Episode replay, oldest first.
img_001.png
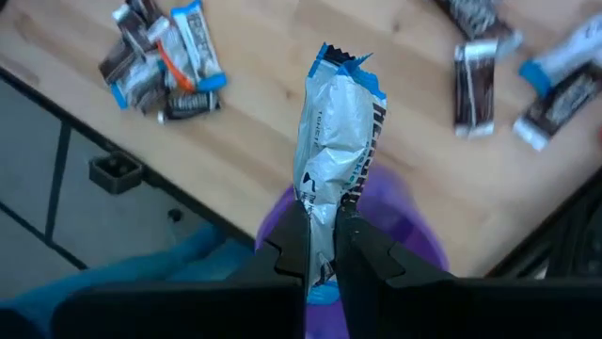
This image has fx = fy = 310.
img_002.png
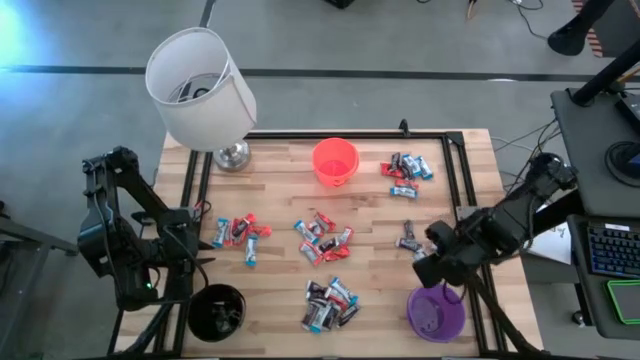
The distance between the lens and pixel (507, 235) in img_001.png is 0.291 m.
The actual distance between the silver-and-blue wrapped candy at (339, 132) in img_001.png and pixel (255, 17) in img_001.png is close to 0.256 m.
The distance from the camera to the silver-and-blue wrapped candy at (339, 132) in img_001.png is 0.098 m.
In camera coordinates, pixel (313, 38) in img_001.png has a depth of 0.293 m.
